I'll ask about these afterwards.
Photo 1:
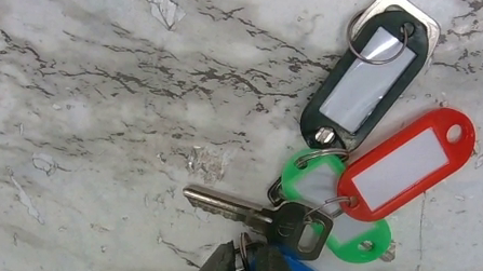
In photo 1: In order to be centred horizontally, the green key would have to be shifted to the left.
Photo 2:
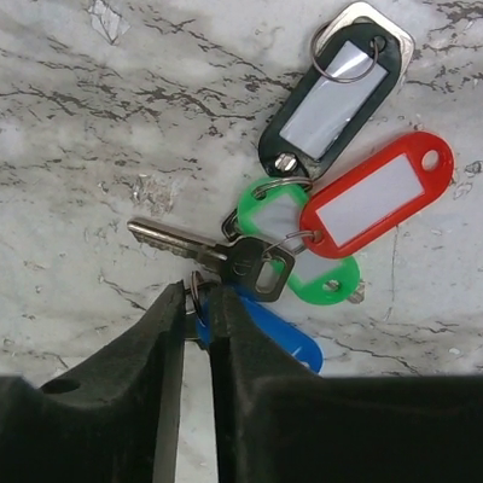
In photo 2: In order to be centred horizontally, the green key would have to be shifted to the left.
